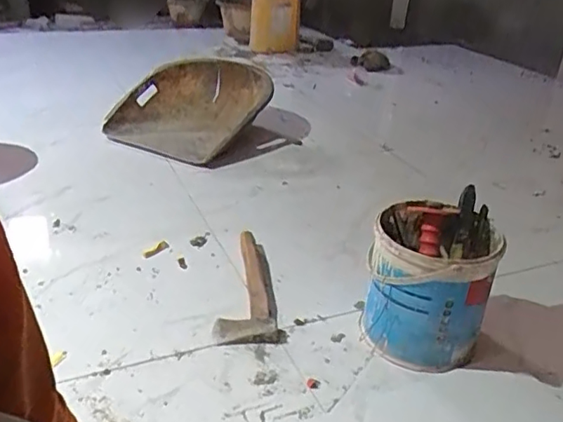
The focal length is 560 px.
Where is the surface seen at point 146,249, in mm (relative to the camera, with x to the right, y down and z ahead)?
(-265, 76, 1095)

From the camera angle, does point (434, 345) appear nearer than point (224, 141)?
Yes

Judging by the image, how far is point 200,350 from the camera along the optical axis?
0.829 m

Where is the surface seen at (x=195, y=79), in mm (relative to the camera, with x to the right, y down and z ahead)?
(-303, -464, 1970)

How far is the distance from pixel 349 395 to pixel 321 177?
68.4cm

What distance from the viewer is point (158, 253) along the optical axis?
1.066 metres

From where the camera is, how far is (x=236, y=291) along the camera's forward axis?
3.160 ft

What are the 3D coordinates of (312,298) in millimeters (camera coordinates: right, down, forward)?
(64, 183, 1172)

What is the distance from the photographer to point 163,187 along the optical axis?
1397 millimetres

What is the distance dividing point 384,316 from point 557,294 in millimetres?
422

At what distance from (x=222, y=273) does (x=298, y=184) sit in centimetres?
43.8

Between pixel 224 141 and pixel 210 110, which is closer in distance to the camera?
pixel 224 141

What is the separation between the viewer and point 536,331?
930 mm

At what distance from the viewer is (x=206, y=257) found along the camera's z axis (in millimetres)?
1091

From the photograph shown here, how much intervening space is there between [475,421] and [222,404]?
1.096ft

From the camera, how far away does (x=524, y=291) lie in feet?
3.454

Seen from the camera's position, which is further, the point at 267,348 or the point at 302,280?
the point at 302,280

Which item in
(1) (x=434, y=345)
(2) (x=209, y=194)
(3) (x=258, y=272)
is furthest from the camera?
(2) (x=209, y=194)

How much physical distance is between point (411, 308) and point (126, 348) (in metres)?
0.425

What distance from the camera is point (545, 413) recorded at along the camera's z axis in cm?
76.0

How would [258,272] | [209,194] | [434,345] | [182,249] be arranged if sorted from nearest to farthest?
1. [434,345]
2. [258,272]
3. [182,249]
4. [209,194]

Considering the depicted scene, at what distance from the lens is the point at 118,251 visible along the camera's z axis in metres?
1.085

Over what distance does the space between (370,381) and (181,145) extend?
1068mm
